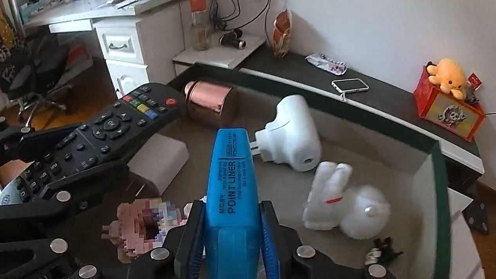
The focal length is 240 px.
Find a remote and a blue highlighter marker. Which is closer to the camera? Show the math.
Remote: at (110, 130), depth ≈ 13.4 cm
Blue highlighter marker: at (231, 193), depth ≈ 11.1 cm
Comparison: 11.1 < 13.4
Closer: blue highlighter marker
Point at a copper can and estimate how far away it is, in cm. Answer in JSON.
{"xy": [210, 103], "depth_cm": 23.3}
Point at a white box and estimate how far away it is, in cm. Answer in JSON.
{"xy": [165, 162], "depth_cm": 20.1}
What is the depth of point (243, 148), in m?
0.136
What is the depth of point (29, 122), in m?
1.337
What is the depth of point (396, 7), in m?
0.696
